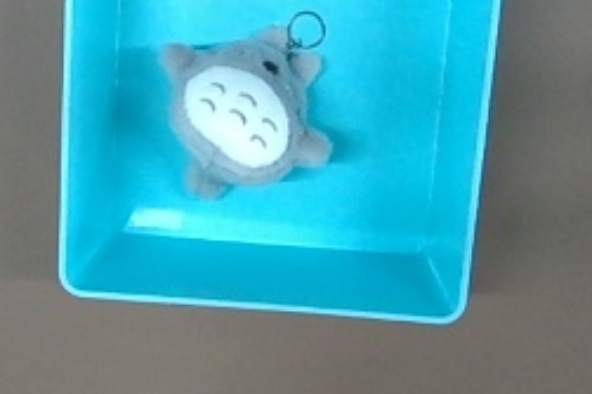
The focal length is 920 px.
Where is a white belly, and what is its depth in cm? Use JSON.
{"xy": [248, 116], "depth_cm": 54.9}
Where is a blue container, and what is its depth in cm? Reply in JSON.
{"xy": [97, 17], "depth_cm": 56.5}
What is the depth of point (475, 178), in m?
0.524
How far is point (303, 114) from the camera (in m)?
0.583
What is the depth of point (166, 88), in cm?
62.0
